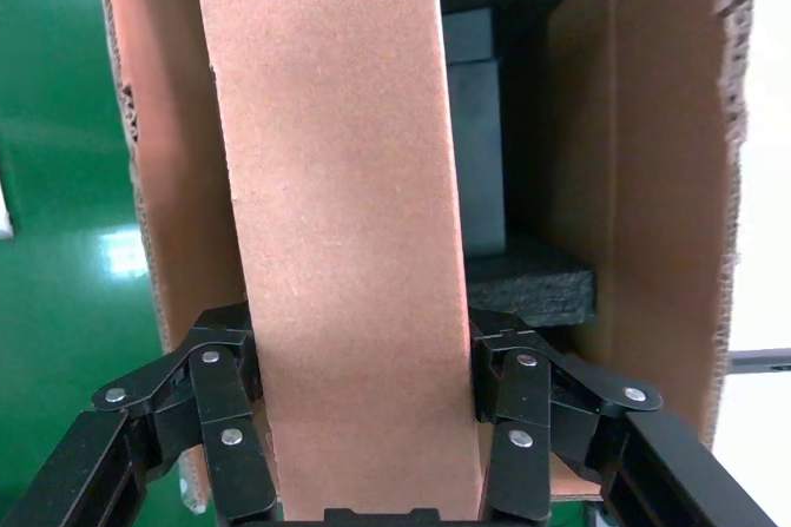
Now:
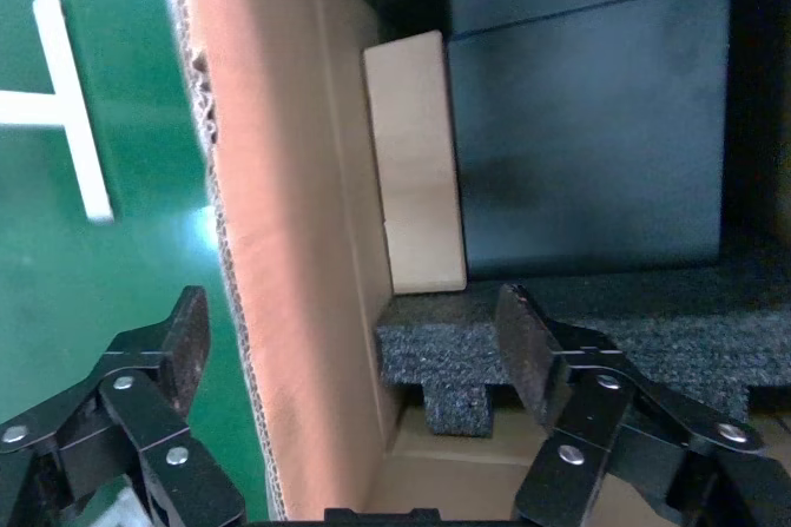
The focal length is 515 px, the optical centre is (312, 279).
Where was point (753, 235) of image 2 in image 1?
[533, 238]
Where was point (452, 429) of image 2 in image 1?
hidden
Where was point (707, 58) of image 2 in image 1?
[488, 110]
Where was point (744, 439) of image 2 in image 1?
on the gripper
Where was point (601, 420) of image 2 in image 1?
on the gripper
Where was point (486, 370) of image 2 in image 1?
hidden
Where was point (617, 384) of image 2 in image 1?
on the gripper
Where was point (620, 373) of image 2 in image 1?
on the gripper
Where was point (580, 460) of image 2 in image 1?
on the gripper
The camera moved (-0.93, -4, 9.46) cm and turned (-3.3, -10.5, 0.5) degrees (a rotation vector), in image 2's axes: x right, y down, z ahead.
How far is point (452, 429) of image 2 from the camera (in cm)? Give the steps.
Match in image 1: hidden, so can't triangulate
Depth ~ 36.3 cm
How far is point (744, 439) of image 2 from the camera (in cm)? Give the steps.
Match in image 1: it moves with the camera, so can't triangulate
Depth ~ 9.4 cm
